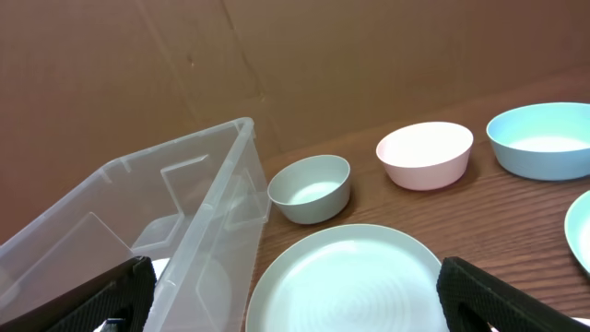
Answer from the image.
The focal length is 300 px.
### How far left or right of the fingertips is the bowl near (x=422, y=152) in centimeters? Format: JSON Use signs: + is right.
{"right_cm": 18.9}

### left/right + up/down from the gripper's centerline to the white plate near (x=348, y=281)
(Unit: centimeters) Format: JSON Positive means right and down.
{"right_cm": 5.6, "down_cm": 16.1}

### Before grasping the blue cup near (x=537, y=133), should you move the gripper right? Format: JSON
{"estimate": true}

